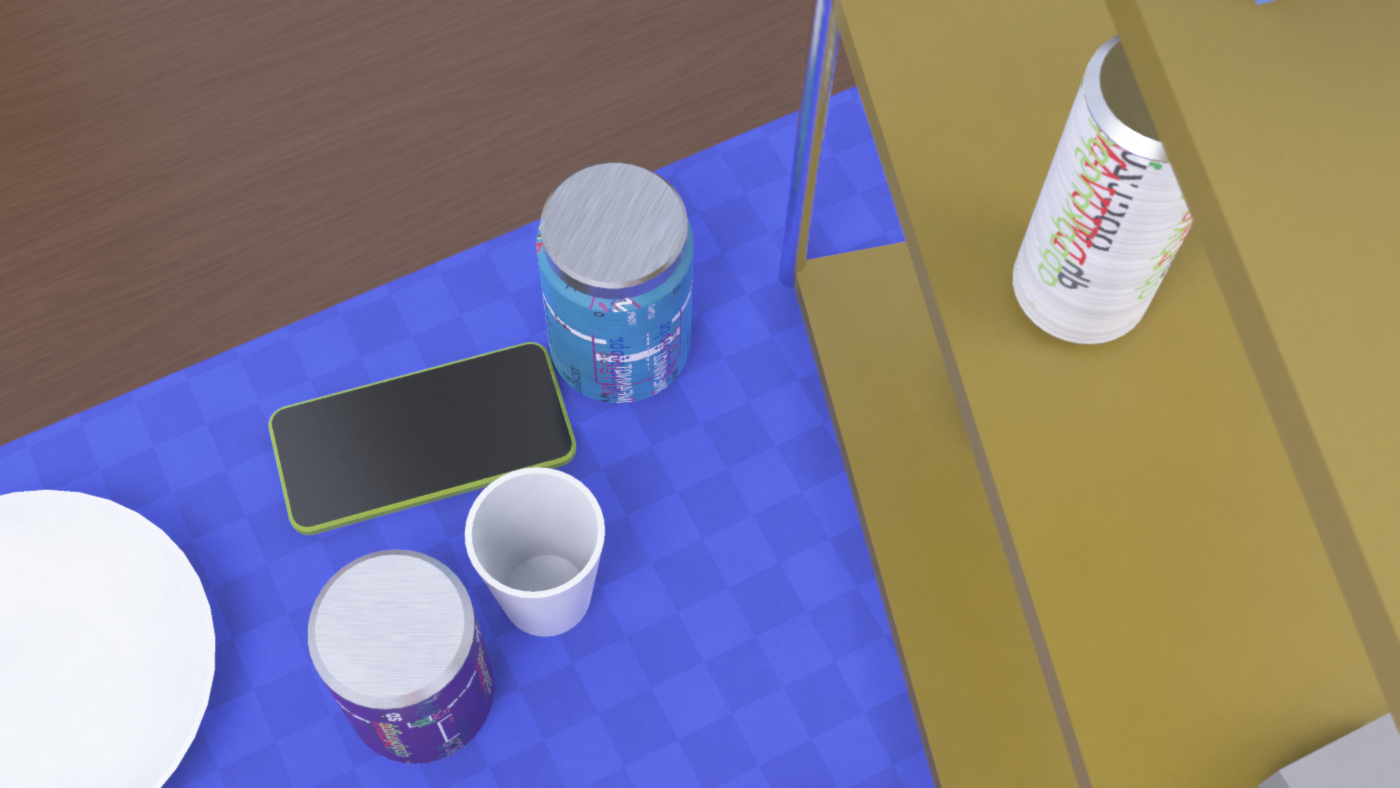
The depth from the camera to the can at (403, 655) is 0.760m.
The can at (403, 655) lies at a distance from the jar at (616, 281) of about 0.201m.
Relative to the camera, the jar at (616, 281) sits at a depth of 0.820m.
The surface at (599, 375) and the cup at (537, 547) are 0.095m apart.
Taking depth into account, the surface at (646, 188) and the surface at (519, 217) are 0.996m apart.
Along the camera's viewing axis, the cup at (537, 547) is 0.885m out.
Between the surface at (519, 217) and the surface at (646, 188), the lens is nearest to the surface at (646, 188).
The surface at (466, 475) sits 0.907m from the camera.
